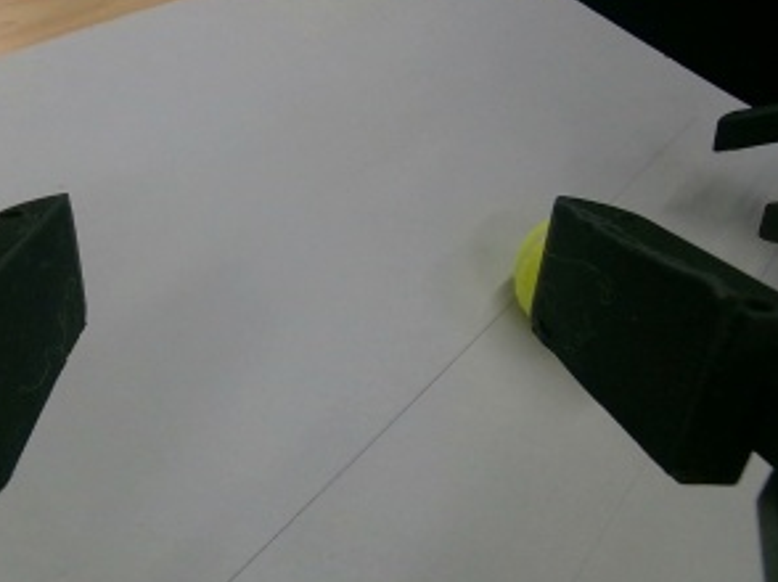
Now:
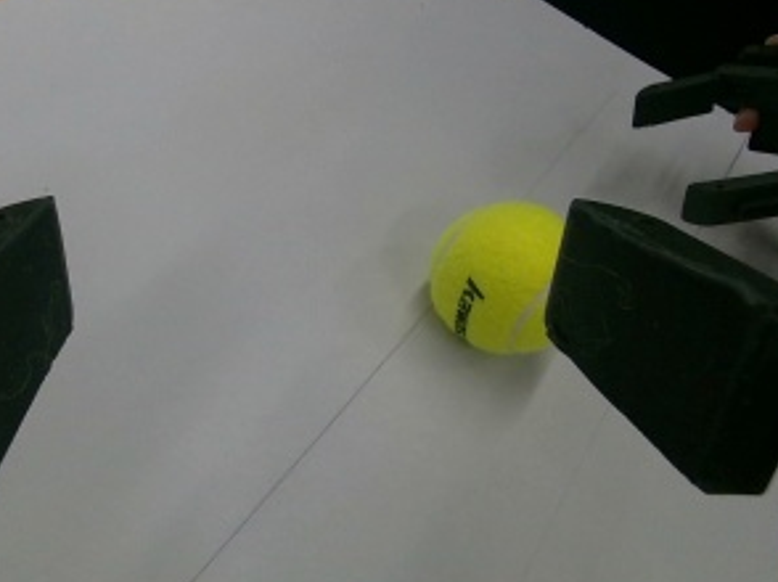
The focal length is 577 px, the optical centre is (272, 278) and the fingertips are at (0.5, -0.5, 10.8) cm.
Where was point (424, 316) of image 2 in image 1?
[507, 308]
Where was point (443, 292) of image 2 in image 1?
[527, 286]
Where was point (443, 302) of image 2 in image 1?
[527, 295]
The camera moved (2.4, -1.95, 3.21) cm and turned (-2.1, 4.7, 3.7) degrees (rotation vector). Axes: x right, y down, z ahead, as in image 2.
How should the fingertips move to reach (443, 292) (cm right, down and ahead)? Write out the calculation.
Same point in image 1: (527, 286)
Lens distortion: small
Corrected for the turn = (527, 286) rotated by (2.1, -4.7, -3.7) degrees = (472, 250)
Shift in y = 250 − 292 = -42 px
Pixels from centre = 250 − 278 = -28 px
Depth = (focal length × move down − pixels from centre × move ahead) / shift = (577 × (-1.95) − (-28) × 3.21) / (-42) = (-1125.15 − (-89.88)) / (-42) = -1035.27 / (-42) = 24.6 cm
Right of the camera = (x − centre x) × depth / focal length = (443 − 272) × 24.6 / 577 = 7.3 cm
Down from the camera = (y − centre y) × depth / focal length = (292 − 278) × 24.6 / 577 = 0.6 cm
Offset = (right, down, depth) − fingertips = (7.3, 0.6, 24.6) − (0.5, -0.5, 10.8) = (6.8, 1.1, 13.8) cm
Between the fingers? no
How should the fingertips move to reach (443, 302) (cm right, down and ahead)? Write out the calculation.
Same point in image 1: (527, 295)
Lens distortion: small
Corrected for the turn = (527, 295) rotated by (2.1, -4.7, -3.7) degrees = (472, 259)
Shift in y = 259 − 302 = -43 px
Pixels from centre = 259 − 278 = -19 px
Depth = (focal length × move down − pixels from centre × move ahead) / shift = (577 × (-1.95) − (-19) × 3.21) / (-43) = (-1125.15 − (-60.99)) / (-43) = -1064.16 / (-43) = 24.7 cm
Right of the camera = (x − centre x) × depth / focal length = (443 − 272) × 24.7 / 577 = 7.3 cm
Down from the camera = (y − centre y) × depth / focal length = (302 − 278) × 24.7 / 577 = 1.0 cm
Offset = (right, down, depth) − fingertips = (7.3, 1.0, 24.7) − (0.5, -0.5, 10.8) = (6.8, 1.5, 13.9) cm
Between the fingers? no
